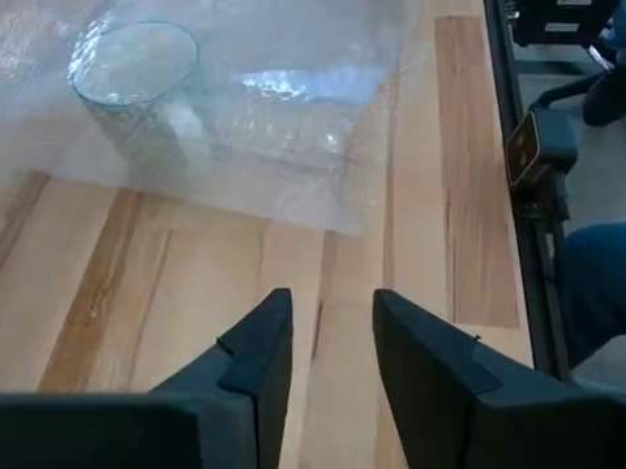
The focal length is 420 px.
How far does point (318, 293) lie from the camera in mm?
298

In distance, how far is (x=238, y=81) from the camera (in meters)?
0.412

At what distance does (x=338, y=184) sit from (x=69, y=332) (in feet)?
0.749

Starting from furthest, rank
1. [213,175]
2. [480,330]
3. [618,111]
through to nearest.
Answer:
[618,111] → [213,175] → [480,330]

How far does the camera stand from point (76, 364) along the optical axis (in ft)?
0.913

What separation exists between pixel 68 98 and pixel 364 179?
306 mm

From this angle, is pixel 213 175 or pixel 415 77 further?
pixel 415 77

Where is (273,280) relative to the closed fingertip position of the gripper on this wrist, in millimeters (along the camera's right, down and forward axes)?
(-35, 13, 195)

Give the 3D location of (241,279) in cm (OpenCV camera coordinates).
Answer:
(-5.2, 3.3, 30.6)

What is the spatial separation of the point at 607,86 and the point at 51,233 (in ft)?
5.066

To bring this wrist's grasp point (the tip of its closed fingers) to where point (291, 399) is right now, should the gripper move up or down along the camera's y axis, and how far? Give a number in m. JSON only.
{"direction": "down", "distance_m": 0.084}

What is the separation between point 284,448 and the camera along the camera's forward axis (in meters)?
0.250

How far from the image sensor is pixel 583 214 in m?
1.241

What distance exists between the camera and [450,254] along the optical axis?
31.1 centimetres

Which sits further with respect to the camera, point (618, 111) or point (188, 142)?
point (618, 111)

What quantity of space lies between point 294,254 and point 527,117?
0.197 metres

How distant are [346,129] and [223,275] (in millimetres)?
169

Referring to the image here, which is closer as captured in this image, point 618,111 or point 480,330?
point 480,330

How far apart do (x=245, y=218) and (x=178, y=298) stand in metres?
0.080

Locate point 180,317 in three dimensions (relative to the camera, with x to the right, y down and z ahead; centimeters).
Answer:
(-9.3, 5.8, 29.3)

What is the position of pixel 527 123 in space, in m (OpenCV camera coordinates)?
(0.155, -0.081, 0.311)

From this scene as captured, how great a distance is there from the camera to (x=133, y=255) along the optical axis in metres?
0.318

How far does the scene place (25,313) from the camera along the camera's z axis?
0.298 meters

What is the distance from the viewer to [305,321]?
289mm

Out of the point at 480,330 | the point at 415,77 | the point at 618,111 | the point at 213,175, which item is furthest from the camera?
the point at 618,111

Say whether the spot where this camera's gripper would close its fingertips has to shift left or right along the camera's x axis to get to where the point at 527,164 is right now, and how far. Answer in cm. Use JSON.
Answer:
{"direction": "right", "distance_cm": 14.6}

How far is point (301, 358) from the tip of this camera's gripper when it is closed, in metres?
0.178
